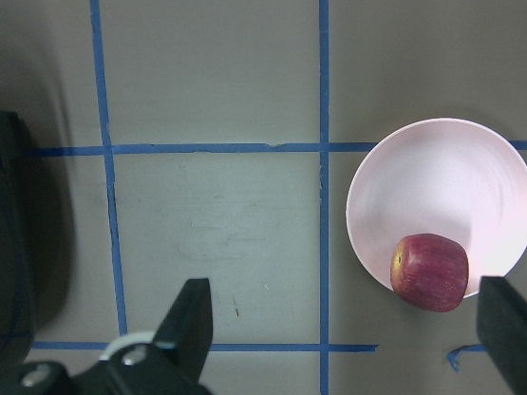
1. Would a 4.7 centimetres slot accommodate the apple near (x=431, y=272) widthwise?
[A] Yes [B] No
B
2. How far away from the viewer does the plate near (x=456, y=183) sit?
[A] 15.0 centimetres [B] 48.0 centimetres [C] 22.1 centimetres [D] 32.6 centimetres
B
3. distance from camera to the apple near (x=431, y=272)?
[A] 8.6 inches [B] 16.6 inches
B
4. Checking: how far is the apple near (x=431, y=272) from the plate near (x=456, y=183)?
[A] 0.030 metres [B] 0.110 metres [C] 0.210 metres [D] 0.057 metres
B
